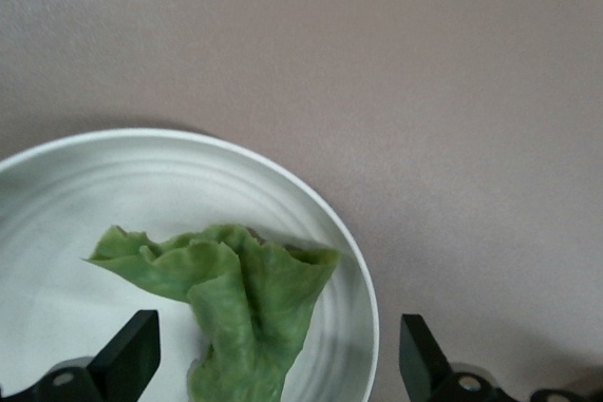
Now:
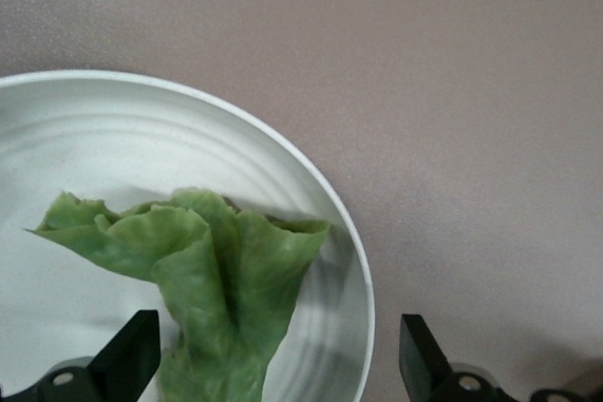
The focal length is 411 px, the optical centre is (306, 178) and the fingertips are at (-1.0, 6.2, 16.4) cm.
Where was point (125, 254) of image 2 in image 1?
[165, 280]
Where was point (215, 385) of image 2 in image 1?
[242, 393]
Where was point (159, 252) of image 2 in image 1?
[195, 278]
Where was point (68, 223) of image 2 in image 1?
[116, 252]
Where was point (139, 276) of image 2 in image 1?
[176, 298]
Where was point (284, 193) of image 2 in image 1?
[300, 225]
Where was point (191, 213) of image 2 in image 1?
[223, 246]
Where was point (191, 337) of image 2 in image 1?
[222, 351]
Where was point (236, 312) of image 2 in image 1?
[259, 330]
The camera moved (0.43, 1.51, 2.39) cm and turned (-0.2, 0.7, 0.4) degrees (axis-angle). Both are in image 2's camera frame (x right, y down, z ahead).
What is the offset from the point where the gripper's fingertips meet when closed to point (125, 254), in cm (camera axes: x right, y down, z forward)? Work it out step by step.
Same point in image 1: (165, 280)
Lens distortion: small
With the camera's turn undone = (165, 280) rotated by (0.2, -0.7, -0.4) degrees = (160, 280)
Shift in x = 160 - 125 = 35 px
Pixels from centre = 160 - 306 = -146 px
Depth = (focal length * move right - pixels from centre * move ahead) / shift = (411 * 0.43 - (-146) * 2.39) / 35 = (176.73 - (-348.94)) / 35 = 525.67 / 35 = 15.0 cm
Right of the camera = (x - centre x) * depth / focal length = (125 - 306) * 15.0 / 411 = -6.6 cm
Down from the camera = (y - centre y) * depth / focal length = (254 - 178) * 15.0 / 411 = 2.8 cm
Offset = (right, down, depth) - fingertips = (-6.6, 2.8, 15.0) - (-1.0, 6.2, 16.4) = (-5.6, -3.4, -1.4) cm
Would the fingertips close on that exact spot? no
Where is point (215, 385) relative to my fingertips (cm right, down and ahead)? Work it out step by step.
Same point in image 1: (242, 393)
Lens distortion: small
With the camera's turn undone = (242, 393) rotated by (0.2, -0.7, -0.4) degrees = (238, 392)
Shift in x = 238 - 215 = 23 px
Pixels from centre = 238 - 306 = -68 px
Depth = (focal length * move right - pixels from centre * move ahead) / shift = (411 * 0.43 - (-68) * 2.39) / 23 = (176.73 - (-162.52)) / 23 = 339.25 / 23 = 14.8 cm
Right of the camera = (x - centre x) * depth / focal length = (215 - 306) * 14.8 / 411 = -3.3 cm
Down from the camera = (y - centre y) * depth / focal length = (385 - 178) * 14.8 / 411 = 7.5 cm
Offset = (right, down, depth) - fingertips = (-3.3, 7.5, 14.8) - (-1.0, 6.2, 16.4) = (-2.3, 1.3, -1.6) cm
Would the fingertips close on that exact spot? maybe
